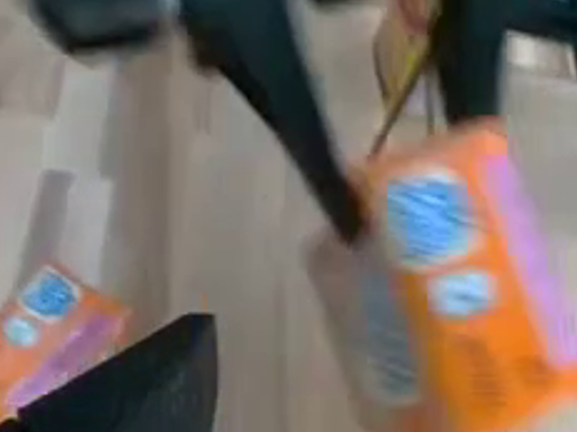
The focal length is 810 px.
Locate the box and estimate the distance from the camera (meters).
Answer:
(460, 295), 0.188 meters

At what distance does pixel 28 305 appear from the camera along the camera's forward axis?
35.0cm

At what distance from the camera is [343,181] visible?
225 millimetres

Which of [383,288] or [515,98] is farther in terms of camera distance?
[515,98]

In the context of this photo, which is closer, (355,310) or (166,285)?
(355,310)

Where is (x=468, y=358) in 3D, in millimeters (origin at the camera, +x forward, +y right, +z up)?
(187, 43, -33)

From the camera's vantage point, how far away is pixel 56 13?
0.214 metres

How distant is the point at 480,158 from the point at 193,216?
0.350 meters

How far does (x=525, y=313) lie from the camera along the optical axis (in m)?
0.187

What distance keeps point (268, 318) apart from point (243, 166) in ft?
0.367

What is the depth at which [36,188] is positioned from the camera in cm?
51.6

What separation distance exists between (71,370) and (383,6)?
0.434 metres

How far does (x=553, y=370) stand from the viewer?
0.187 meters

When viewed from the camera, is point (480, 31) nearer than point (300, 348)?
Yes

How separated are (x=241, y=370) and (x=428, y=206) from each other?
31.3 cm

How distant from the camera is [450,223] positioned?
0.191 meters

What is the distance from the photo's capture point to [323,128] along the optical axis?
0.225 metres

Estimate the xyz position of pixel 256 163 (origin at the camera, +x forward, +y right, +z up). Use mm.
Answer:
(561, -21, 36)
